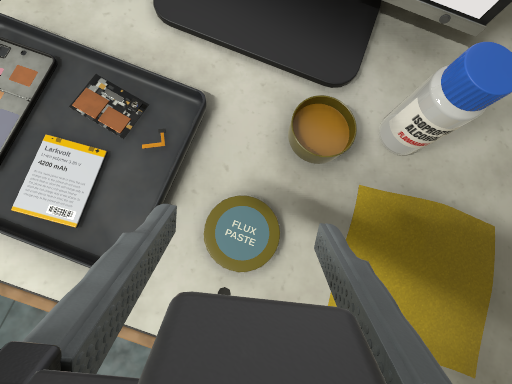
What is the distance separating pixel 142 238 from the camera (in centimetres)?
12.2

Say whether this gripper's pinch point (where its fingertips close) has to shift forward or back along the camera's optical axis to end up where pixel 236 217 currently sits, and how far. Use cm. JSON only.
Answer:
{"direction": "forward", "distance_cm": 10.3}

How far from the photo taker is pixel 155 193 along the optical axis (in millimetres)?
277

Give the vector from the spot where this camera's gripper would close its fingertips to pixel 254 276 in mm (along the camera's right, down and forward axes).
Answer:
(4, 59, 104)

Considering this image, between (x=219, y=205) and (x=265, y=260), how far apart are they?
6.6 centimetres

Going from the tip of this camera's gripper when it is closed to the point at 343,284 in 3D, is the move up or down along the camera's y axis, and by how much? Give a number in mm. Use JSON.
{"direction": "down", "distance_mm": 18}

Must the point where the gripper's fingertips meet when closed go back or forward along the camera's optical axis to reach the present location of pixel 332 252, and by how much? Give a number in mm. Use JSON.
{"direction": "back", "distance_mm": 29}

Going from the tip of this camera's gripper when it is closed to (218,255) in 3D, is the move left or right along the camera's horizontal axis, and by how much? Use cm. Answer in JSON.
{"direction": "left", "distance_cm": 2.9}

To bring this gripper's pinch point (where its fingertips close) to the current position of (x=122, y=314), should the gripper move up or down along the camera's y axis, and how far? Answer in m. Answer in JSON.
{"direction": "down", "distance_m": 0.021}

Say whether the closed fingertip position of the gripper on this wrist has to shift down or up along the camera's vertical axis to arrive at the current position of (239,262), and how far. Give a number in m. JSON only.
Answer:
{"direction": "down", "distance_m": 0.043}

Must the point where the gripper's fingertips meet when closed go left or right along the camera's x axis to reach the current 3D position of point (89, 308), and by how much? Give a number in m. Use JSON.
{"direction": "left", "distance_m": 0.042}

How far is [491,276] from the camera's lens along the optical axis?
0.944 ft

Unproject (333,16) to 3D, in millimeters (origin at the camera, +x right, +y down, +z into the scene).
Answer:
(88, -198, 328)

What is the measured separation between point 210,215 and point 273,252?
2.66 inches

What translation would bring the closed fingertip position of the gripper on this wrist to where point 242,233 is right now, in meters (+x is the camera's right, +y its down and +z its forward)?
(-0.007, 0.018, 0.100)

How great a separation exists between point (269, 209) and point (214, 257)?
0.067m

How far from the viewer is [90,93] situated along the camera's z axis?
0.289 metres

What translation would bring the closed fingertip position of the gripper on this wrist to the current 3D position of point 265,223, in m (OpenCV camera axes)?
(0.014, 0.009, 0.104)

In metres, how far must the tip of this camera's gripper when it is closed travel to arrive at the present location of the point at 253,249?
0.103

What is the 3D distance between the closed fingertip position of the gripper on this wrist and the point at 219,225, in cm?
10.5
